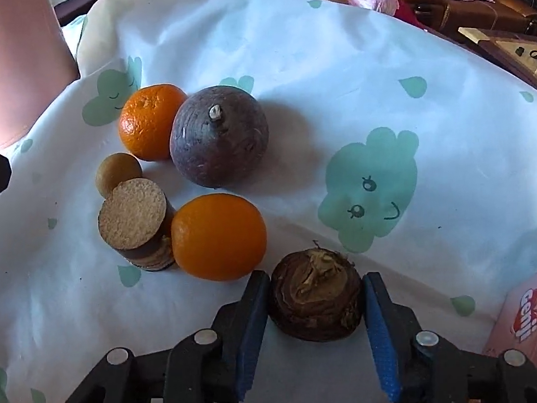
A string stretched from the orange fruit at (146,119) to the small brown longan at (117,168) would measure 3.0 centimeters.
